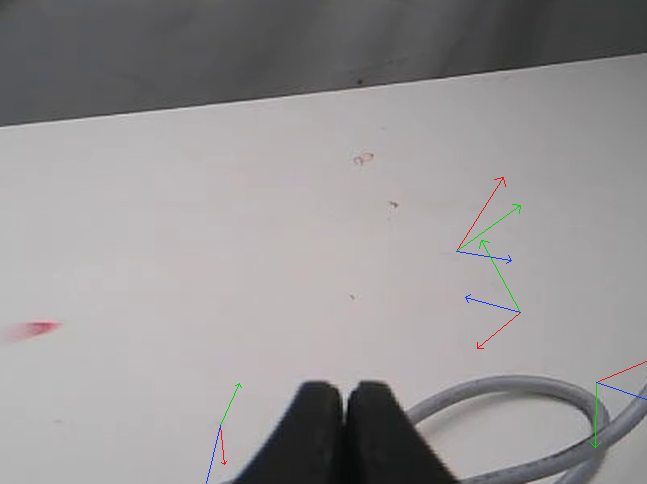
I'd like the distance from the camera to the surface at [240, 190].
Approx. 55 centimetres.
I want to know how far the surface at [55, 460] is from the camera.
Approx. 36 centimetres.
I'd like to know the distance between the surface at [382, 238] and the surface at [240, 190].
Approx. 12 centimetres.
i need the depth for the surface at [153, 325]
Approx. 43 centimetres.
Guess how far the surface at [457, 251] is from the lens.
Approx. 46 centimetres.
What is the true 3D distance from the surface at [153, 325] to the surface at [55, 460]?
Approx. 10 centimetres.
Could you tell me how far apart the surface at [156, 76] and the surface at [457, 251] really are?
Approx. 59 centimetres.
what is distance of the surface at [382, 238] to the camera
Approx. 48 centimetres.
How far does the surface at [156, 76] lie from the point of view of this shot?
Approx. 94 centimetres.
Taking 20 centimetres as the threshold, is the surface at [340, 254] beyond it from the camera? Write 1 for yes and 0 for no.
1
